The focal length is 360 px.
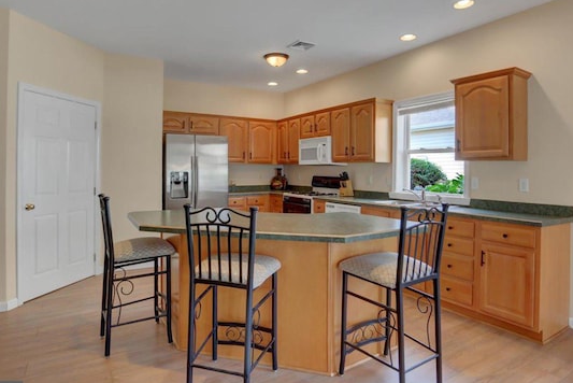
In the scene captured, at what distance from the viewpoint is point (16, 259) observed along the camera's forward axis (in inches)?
137

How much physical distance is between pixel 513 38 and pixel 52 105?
458 cm

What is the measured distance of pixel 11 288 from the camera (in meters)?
3.43

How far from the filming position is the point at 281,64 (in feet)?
14.0

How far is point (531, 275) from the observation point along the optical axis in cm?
273

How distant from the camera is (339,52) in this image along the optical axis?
4318 mm

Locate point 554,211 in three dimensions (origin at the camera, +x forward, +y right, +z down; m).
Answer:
(3.03, 2.25, 0.16)

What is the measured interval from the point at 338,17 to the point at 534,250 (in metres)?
2.56

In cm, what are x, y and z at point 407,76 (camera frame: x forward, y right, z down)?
(427, 146, -138)

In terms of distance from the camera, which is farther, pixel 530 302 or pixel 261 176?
pixel 261 176

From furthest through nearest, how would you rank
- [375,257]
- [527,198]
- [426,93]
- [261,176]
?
[261,176], [426,93], [527,198], [375,257]

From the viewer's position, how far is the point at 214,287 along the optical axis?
7.59ft

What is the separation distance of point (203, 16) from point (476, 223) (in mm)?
3086

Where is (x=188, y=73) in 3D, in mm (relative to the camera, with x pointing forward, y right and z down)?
(5355, -1455, -1757)

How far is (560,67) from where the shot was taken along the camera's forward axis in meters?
2.94

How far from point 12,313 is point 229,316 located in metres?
2.24

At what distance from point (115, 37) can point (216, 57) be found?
1.17 m

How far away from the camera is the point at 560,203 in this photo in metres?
2.99

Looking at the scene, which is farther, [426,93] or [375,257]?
[426,93]

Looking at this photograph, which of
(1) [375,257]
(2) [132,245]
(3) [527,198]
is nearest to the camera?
(1) [375,257]

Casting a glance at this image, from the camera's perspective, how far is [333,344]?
7.48 ft

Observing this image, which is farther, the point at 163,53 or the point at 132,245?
the point at 163,53

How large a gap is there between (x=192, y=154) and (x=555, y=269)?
4.28m
